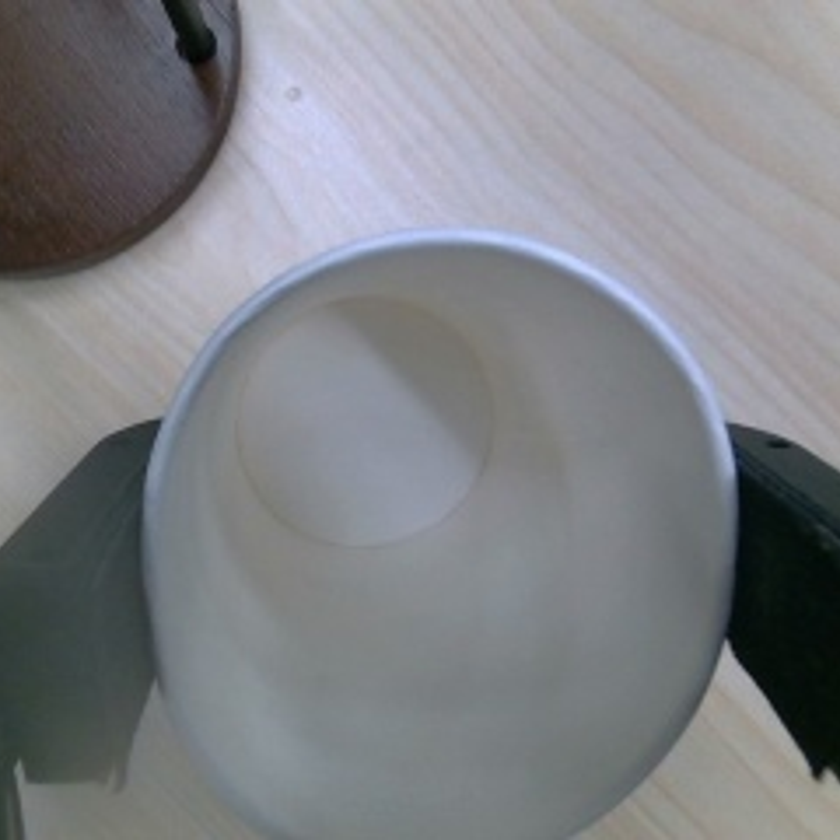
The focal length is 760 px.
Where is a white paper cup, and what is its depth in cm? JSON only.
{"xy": [439, 495], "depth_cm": 16.2}
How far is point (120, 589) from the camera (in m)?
0.072
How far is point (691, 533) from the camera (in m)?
0.087
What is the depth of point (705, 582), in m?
0.085
